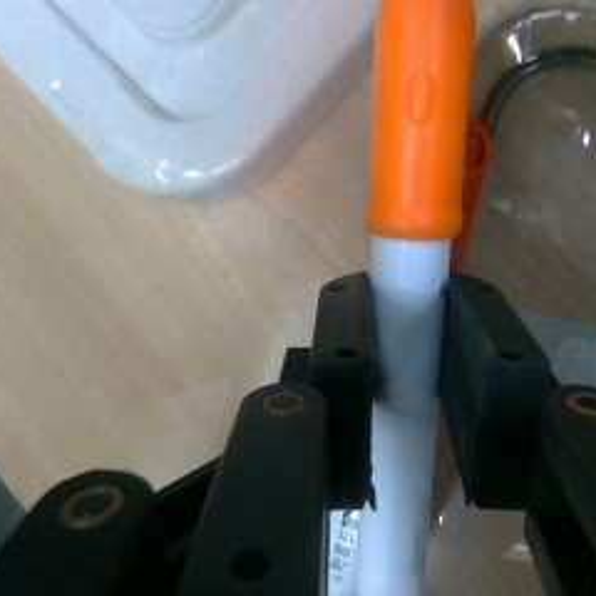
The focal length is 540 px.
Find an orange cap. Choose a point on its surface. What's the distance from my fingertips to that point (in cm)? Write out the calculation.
Where the fingertips would meet: pixel (394, 328), depth ≈ 11.2 cm
Orange cap: pixel (428, 28), depth ≈ 8.6 cm
Forward = object depth − fingertip depth = 8.6 − 11.2 = -2.6 cm
Right of the fingertips ≈ 0.3 cm
Down from the fingertips ≈ -4.9 cm
Distance = √(forward² + right² + down²) = √((-2.6)² + 0.3² + (-4.9)²) = 5.6 cm
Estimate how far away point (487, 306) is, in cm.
9.0
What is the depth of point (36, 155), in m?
0.17
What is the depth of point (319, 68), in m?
0.14
